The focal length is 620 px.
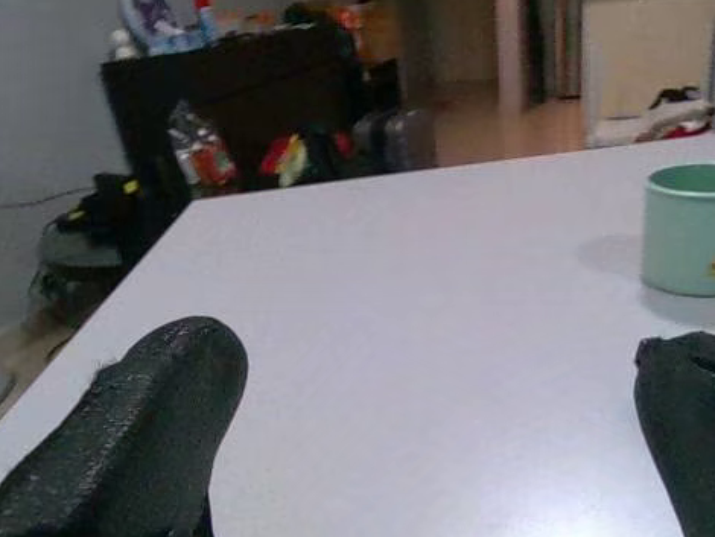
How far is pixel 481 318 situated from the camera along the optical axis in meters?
0.417

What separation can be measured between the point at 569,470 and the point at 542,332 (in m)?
0.123

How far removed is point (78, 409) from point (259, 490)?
252 millimetres

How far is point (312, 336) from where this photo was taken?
0.434m

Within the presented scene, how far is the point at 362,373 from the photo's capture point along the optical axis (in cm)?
38.1

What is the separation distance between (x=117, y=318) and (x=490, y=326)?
0.308 meters

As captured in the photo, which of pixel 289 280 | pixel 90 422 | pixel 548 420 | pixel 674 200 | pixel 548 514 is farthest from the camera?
pixel 289 280

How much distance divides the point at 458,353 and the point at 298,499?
140 mm

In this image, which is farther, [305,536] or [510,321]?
[510,321]

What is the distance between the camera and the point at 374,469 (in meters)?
0.303

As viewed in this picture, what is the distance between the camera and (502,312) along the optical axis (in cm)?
42.1

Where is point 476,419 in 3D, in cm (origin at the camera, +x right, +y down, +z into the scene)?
(6.3, 8.1, 32.4)

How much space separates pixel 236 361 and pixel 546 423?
251mm

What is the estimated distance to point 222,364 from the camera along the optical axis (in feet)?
0.308

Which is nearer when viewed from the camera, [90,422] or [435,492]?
[90,422]

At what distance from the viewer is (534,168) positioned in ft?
2.467

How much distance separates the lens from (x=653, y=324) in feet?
1.236

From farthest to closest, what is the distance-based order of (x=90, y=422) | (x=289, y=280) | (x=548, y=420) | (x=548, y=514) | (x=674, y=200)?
(x=289, y=280)
(x=674, y=200)
(x=548, y=420)
(x=548, y=514)
(x=90, y=422)

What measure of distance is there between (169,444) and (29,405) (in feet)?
1.307

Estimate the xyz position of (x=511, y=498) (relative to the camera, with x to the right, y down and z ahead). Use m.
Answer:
(0.069, 0.104, 0.271)

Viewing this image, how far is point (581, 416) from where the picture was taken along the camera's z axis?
312mm

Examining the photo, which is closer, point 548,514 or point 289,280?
point 548,514

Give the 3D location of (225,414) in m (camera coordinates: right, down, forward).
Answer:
(-0.020, 0.022, 0.095)
